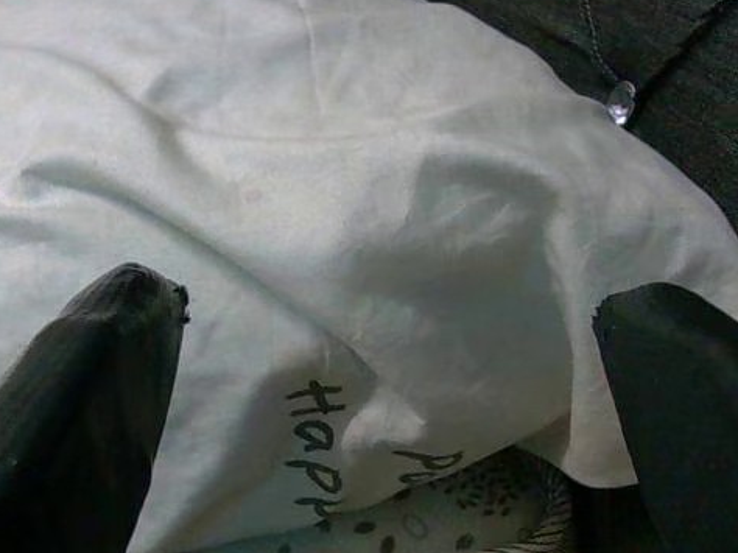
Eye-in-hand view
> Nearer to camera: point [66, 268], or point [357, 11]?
point [66, 268]
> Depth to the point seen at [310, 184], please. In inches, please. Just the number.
7.4
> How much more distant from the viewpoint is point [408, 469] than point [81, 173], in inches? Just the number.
1.3
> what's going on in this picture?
two dark gripper fingers are over a wrinkled white cloth with some black handwriting on it, with a spotted, pale item peeking out at the bottom and a small clear bead on a cord lying on a dark surface at the top right.
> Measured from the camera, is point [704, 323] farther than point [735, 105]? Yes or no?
no
